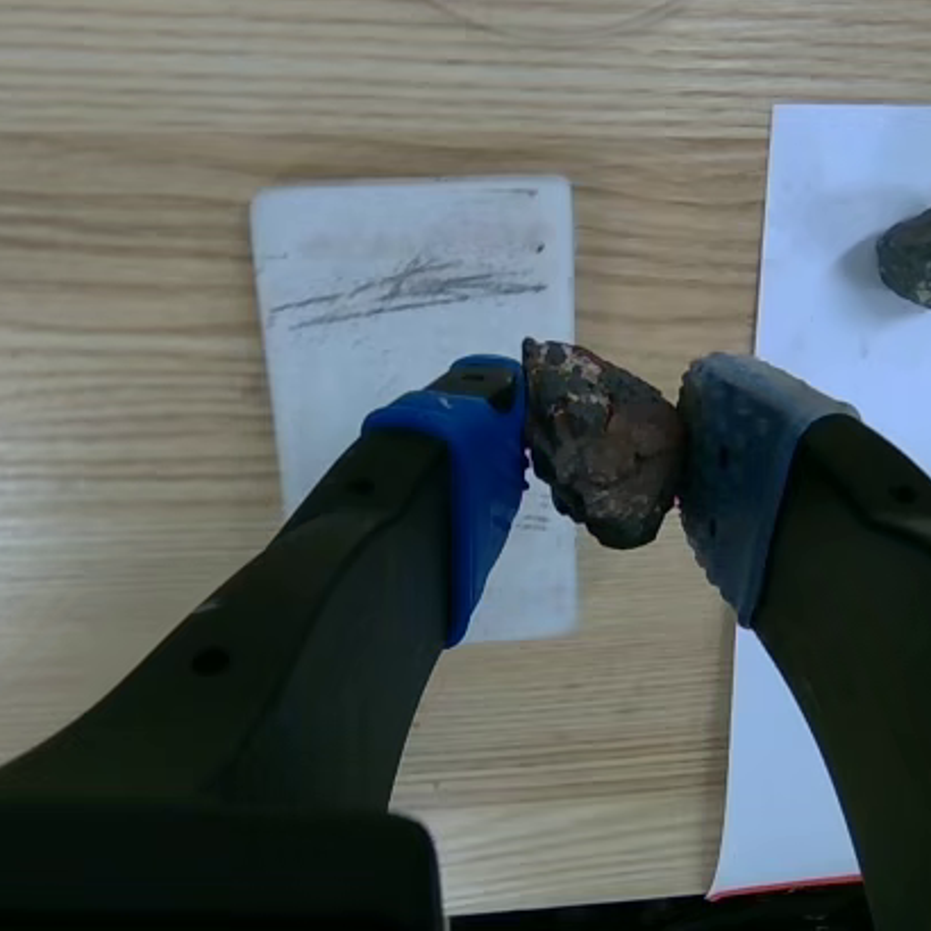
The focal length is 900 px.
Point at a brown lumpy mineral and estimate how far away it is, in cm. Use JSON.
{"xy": [605, 462], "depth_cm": 13.0}
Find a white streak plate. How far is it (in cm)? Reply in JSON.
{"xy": [412, 328], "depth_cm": 17.6}
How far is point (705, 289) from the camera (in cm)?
19.3
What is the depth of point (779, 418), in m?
0.112
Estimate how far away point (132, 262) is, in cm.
17.9
